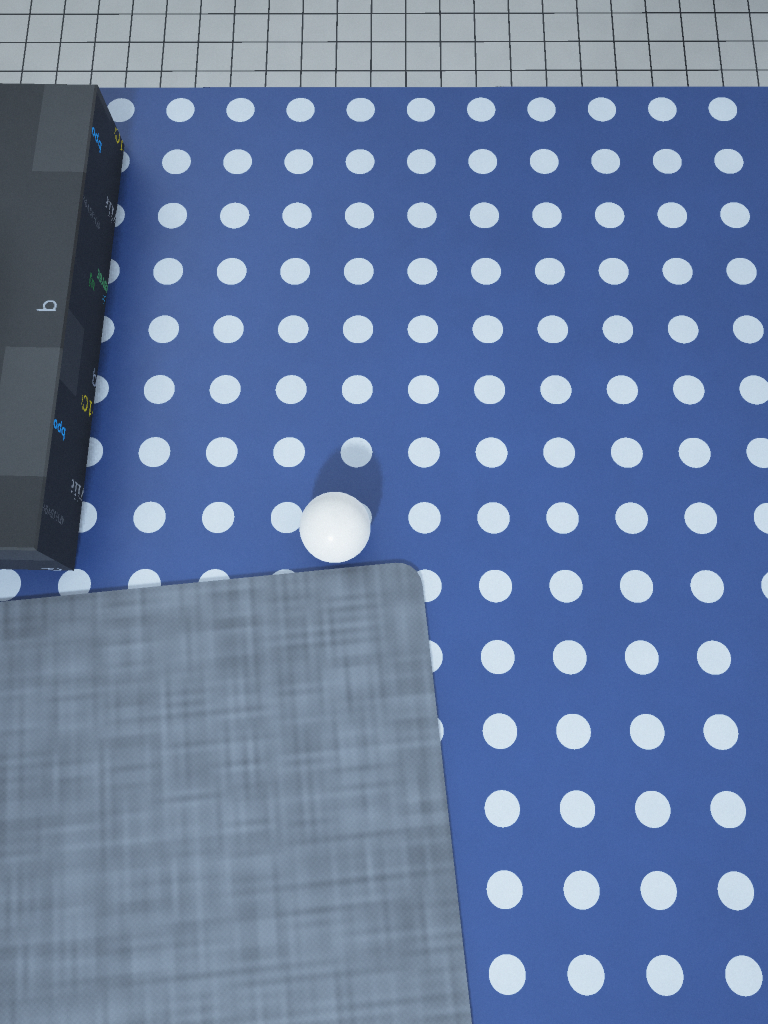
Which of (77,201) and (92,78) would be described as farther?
(92,78)

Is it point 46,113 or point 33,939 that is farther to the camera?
point 46,113

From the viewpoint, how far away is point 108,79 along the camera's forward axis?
114.8 cm

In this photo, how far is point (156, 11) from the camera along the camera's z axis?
117.6 centimetres

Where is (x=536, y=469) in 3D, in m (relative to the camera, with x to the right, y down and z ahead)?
(0.057, -0.016, 0.323)

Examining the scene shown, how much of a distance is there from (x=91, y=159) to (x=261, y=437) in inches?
4.76

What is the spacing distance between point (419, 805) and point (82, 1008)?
0.409ft

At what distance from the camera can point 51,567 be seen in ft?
1.012

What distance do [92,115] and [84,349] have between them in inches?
3.48

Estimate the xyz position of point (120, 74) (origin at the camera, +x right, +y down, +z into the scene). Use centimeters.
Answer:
(-35.1, -58.3, 115.0)

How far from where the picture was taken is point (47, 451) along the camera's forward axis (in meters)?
0.289

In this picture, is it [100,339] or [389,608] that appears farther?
[100,339]

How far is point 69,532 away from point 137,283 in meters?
0.106

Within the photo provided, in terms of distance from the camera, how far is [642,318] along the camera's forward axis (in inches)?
13.35

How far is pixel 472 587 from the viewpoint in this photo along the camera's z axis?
12.28 inches

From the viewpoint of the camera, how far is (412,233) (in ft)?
1.146

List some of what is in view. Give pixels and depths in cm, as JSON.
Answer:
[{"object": "ball", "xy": [334, 527], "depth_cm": 29.2}]

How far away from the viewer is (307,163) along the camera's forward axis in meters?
0.358
